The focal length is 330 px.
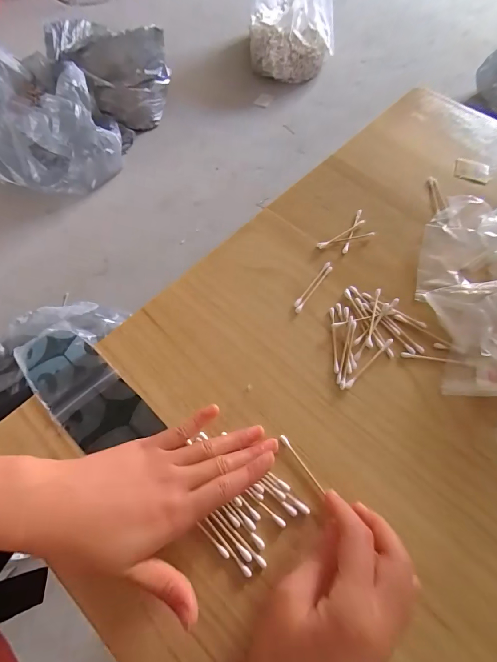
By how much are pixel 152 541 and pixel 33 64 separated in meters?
1.626

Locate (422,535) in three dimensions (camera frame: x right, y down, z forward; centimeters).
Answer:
(13.5, 15.9, 25.8)

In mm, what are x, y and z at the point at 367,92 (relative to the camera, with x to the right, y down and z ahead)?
(480, -961, 1338)

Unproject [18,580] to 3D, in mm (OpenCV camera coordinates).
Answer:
(-226, 245, 326)

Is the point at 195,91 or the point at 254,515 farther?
the point at 195,91

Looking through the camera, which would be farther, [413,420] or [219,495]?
[413,420]

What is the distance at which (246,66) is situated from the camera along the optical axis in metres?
1.436

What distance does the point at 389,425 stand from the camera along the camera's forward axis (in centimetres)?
29.5

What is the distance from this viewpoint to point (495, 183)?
43.4 cm

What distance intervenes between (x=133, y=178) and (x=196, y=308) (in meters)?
1.020

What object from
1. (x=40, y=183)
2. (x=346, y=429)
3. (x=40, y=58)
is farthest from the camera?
(x=40, y=58)

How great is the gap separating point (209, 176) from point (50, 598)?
3.962 ft

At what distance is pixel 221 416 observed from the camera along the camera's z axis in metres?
0.297

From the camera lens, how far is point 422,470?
27.8 cm

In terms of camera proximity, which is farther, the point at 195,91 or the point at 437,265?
the point at 195,91

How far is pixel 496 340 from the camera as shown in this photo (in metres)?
0.302

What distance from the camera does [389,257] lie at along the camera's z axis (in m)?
0.378

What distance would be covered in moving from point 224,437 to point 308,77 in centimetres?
157.2

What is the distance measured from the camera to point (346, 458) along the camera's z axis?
28.2 centimetres

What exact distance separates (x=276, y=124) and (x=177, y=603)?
1.443 metres

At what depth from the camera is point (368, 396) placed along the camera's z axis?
30.7 cm

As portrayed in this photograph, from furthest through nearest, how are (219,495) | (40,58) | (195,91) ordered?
(195,91)
(40,58)
(219,495)

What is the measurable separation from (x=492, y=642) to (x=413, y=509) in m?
0.090
